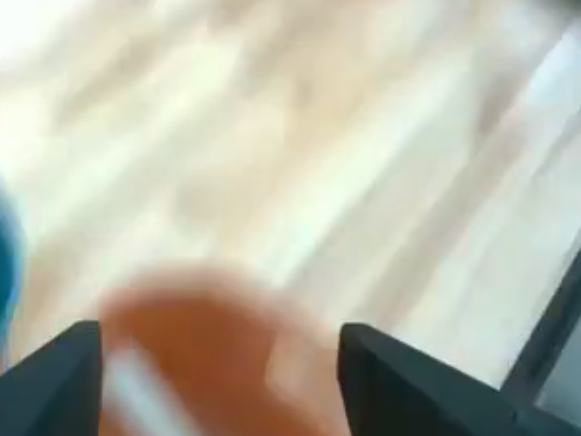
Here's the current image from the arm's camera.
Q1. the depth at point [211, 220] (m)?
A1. 0.402 m.

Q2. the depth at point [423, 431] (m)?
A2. 0.082 m.

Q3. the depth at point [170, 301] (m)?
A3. 0.267 m.

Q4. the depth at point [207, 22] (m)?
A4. 0.483 m.

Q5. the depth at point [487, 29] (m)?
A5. 0.565 m.

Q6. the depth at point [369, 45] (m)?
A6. 0.518 m.

